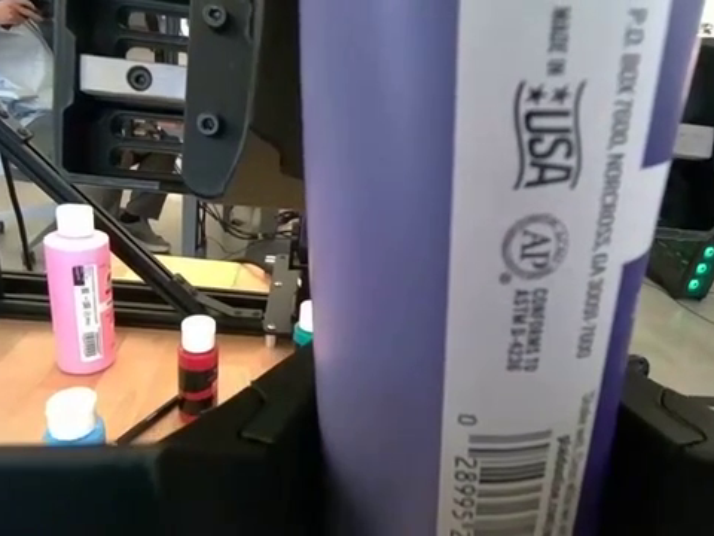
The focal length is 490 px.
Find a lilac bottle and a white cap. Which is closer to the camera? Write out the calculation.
Lilac bottle: at (494, 106), depth ~ 4.6 cm
White cap: at (70, 404), depth ~ 30.8 cm
Depths: 4.6 < 30.8
Closer to the camera: lilac bottle
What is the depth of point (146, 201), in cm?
217.0
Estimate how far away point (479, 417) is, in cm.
5.9
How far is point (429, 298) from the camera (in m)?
0.054
